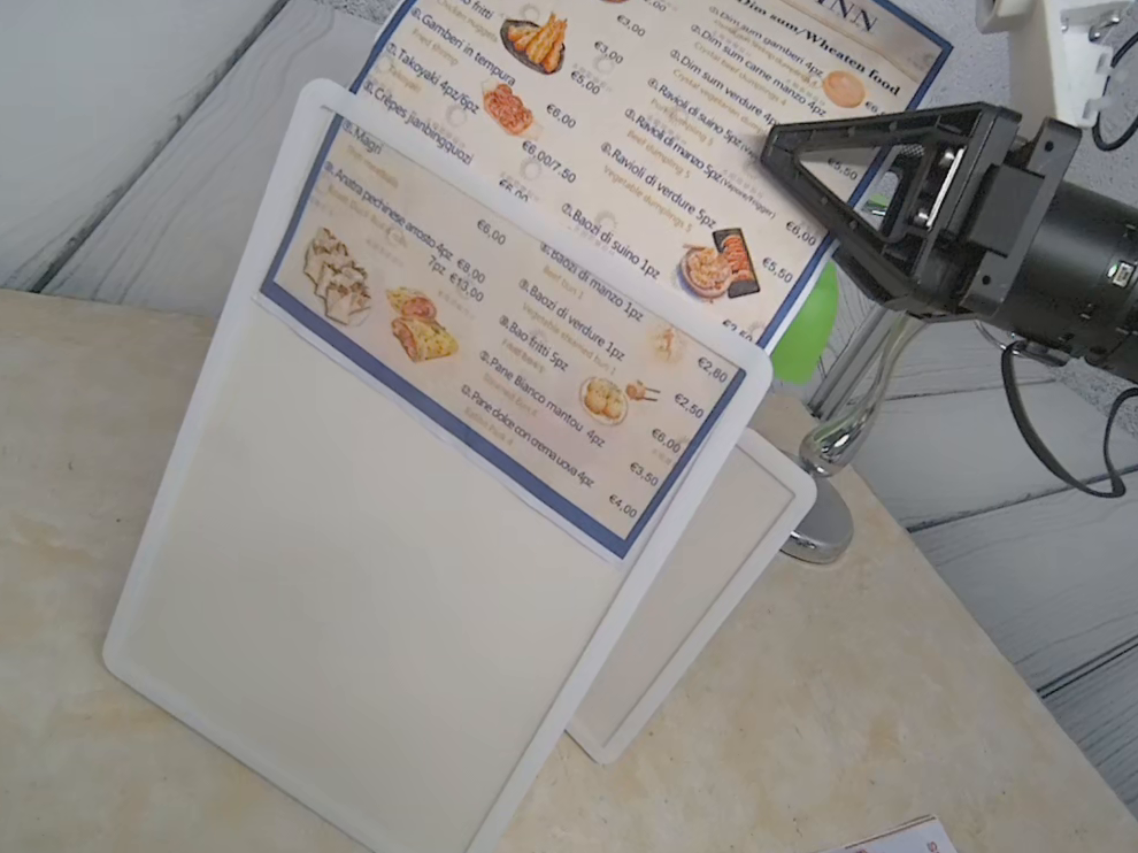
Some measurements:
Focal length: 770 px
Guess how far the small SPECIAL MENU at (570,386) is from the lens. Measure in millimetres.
320
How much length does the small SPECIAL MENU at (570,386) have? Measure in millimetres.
192
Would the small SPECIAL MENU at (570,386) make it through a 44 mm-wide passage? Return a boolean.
False
